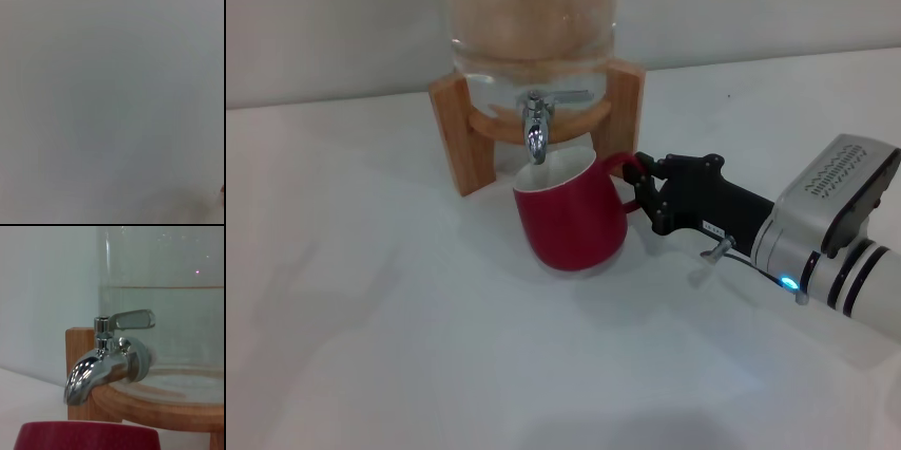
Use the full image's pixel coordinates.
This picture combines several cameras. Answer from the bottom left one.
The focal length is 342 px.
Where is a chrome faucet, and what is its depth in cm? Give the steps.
Location: (103, 367)
Edge pixels: (92, 349), (146, 375)
Span in pixels = sqrt((146 - 92)^2 + (375 - 349)^2) = 60 px
True span ≈ 4.1 cm
Depth = focal length * true span / span in pixels = 342 * 4.1 / 60 = 23.4 cm
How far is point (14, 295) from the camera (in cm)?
65.4
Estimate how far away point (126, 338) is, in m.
0.236
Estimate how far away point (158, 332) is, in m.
0.233
